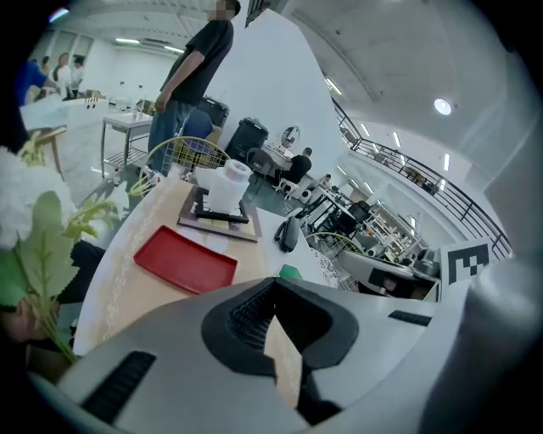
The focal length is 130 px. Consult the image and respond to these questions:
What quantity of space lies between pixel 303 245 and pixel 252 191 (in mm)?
1878

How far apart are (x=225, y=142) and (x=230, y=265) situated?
2.750m

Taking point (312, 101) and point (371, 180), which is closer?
point (312, 101)

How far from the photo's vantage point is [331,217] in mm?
2599

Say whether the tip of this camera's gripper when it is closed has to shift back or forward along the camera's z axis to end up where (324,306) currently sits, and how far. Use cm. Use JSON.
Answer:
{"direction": "back", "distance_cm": 4.9}

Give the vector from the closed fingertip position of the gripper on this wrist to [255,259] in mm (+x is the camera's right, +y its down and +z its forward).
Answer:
(-54, 70, 235)

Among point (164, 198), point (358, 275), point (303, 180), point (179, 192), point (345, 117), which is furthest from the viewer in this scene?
point (345, 117)

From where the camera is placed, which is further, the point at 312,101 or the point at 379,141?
the point at 379,141

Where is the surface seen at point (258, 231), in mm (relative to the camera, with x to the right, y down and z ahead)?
(-43, 50, 393)

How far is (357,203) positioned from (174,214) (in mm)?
3126

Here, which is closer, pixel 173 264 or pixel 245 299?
pixel 245 299

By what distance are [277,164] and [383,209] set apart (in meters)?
3.912

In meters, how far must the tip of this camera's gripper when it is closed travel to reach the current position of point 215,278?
0.200

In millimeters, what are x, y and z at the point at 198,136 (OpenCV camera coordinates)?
(-936, -1002, 1337)

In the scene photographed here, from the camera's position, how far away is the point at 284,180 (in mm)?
2896

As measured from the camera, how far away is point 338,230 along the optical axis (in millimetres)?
2484

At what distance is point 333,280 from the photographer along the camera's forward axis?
73.5cm

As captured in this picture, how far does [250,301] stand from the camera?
0.240 ft

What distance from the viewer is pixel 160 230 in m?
0.234

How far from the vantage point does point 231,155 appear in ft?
7.013

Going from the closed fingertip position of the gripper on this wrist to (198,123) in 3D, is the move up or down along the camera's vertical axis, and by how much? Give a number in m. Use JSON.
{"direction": "up", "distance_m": 1.187}

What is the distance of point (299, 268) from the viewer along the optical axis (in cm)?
41.0

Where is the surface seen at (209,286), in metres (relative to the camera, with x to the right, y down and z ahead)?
(-0.125, 0.142, 0.224)

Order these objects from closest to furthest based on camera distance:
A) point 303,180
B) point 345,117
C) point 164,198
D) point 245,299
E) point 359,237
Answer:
point 245,299 → point 164,198 → point 359,237 → point 303,180 → point 345,117

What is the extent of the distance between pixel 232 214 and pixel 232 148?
2.167 m

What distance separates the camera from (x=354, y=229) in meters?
2.347

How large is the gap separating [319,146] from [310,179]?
3.228 feet
